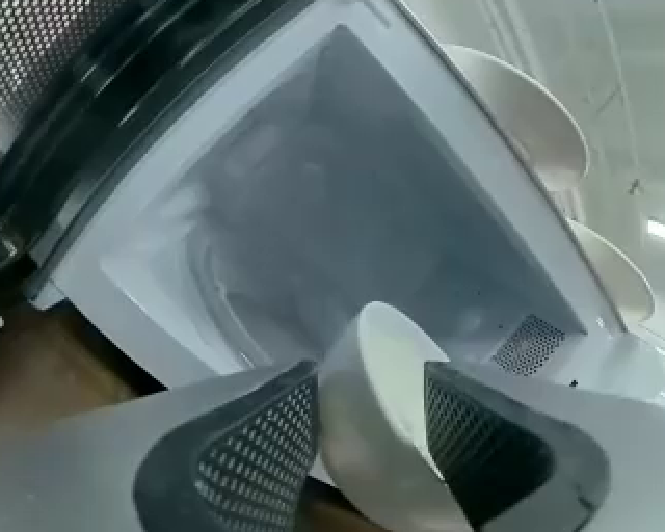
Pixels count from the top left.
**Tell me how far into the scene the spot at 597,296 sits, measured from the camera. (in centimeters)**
That's 18.9 centimeters.

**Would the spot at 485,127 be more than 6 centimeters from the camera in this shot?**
yes

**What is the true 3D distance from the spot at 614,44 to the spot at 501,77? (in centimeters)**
My estimate is 300.2 centimeters.

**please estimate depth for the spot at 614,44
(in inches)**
Its depth is about 58.3 inches.

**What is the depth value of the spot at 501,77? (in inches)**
Estimated at 5.0 inches.

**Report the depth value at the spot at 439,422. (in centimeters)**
Close to 10.2 centimeters.

